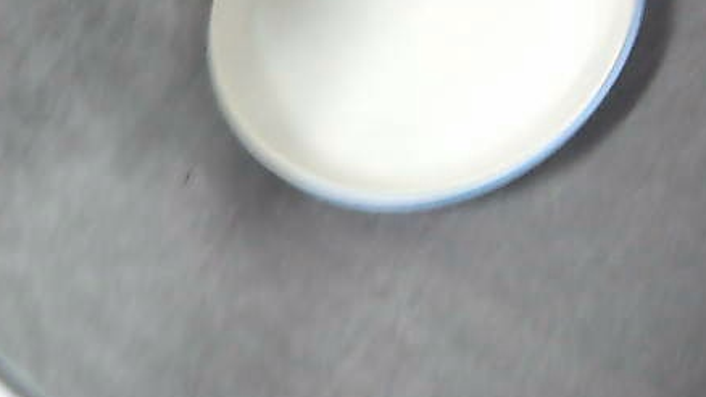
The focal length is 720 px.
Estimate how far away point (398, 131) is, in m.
0.36
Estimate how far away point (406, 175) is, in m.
0.35
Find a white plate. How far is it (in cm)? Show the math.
Pixel: (416, 33)
Edge pixels: (210, 44), (631, 44)
Size in pixels = 631 - 210 = 421 px
True size ~ 20.7 cm
Depth = focal length * true size / size in pixels = 720 * 20.7 / 421 = 35.4 cm
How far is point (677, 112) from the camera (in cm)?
31.5
